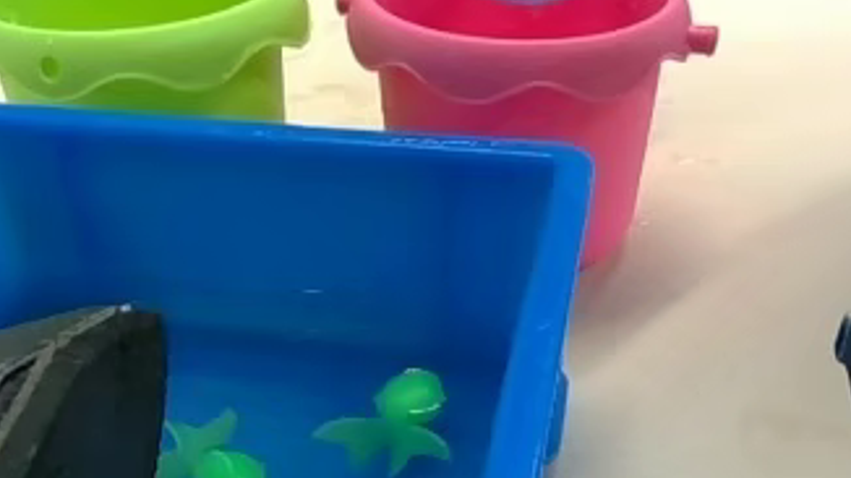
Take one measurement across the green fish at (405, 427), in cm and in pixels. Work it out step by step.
Actual size ≈ 3.1 cm
Endpoints: (352, 464), (446, 401)
Size in pixels = √((446 − 352)² + (464 − 401)²) = 113 px
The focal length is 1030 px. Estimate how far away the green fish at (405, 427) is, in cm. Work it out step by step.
Depth = focal length × actual size / size in pixels = 1030 × 3.1 / 113 = 28.3 cm
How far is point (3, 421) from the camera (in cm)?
6.7
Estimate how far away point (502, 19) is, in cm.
37.3
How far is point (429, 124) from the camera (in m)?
0.33
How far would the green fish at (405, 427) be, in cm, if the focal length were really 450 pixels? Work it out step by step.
Depth = focal length × actual size / size in pixels = 450 × 3.1 / 113 = 12.3 cm
